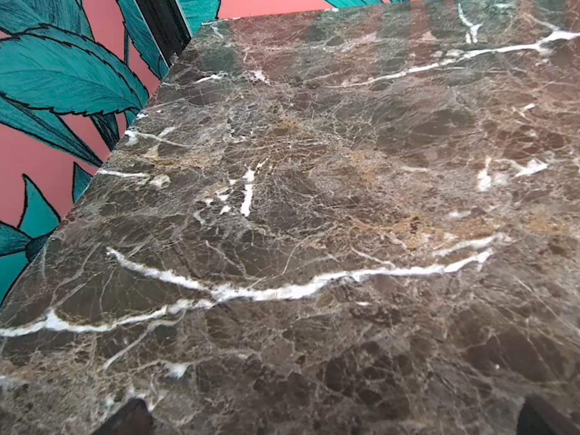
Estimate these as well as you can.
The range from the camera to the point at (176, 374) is 189 mm.
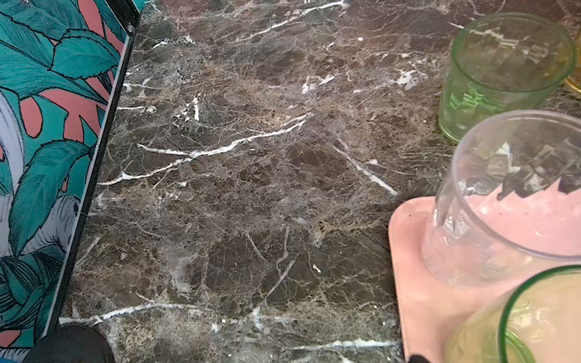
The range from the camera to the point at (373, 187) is 357 mm.
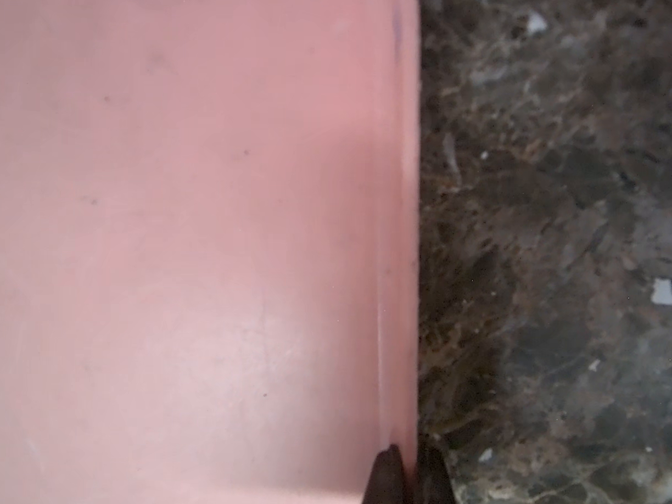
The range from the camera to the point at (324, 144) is 89 mm.
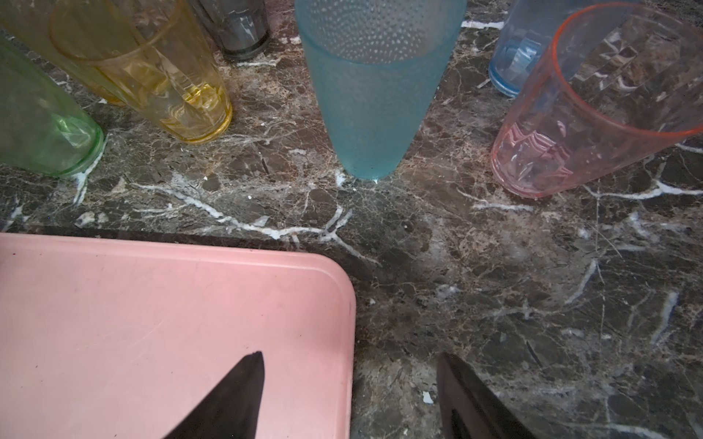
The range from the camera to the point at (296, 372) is 172 mm.
